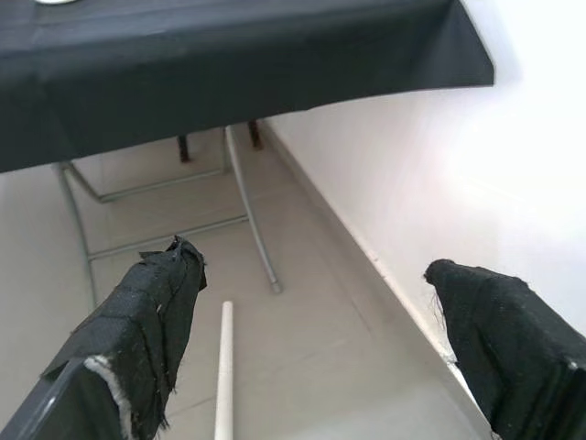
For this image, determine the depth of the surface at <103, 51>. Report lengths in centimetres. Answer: about 32.7 centimetres
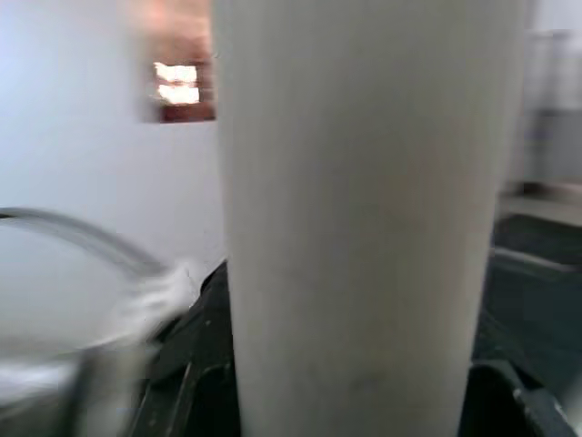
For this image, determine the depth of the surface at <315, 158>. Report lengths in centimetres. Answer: about 4.6 centimetres
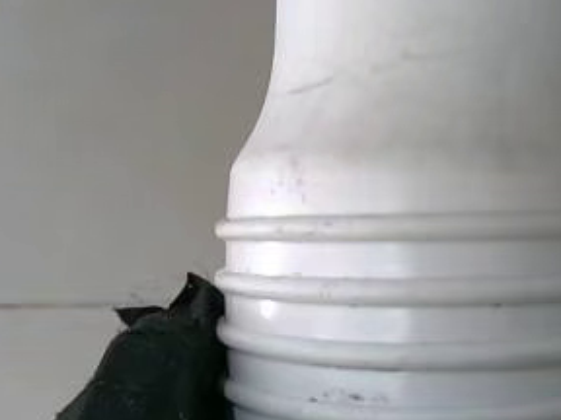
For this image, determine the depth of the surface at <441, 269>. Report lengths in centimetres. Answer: about 6.9 centimetres
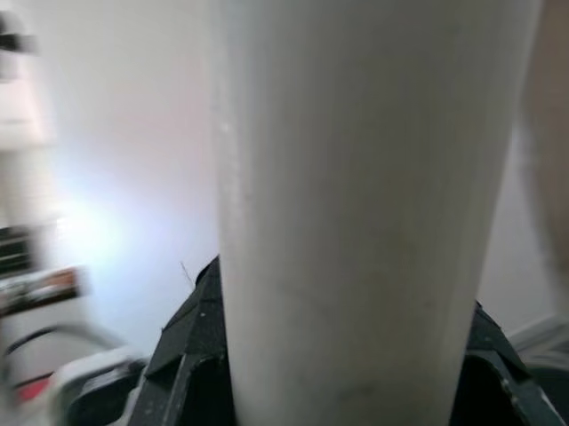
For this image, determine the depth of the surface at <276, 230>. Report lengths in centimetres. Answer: about 5.0 centimetres
